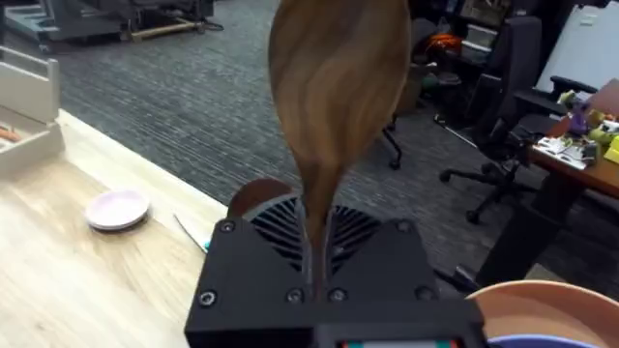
camera-to-surface at (469, 53) distance - 11.4 feet
camera-to-surface at (168, 65) distance - 11.6 feet
camera-to-surface at (520, 87) distance - 6.1 feet
camera-to-surface at (143, 117) distance - 8.6 feet
camera-to-surface at (179, 85) distance - 10.4 feet
camera-to-surface at (293, 170) distance - 7.6 feet
distance camera to the surface at (216, 17) - 17.9 feet
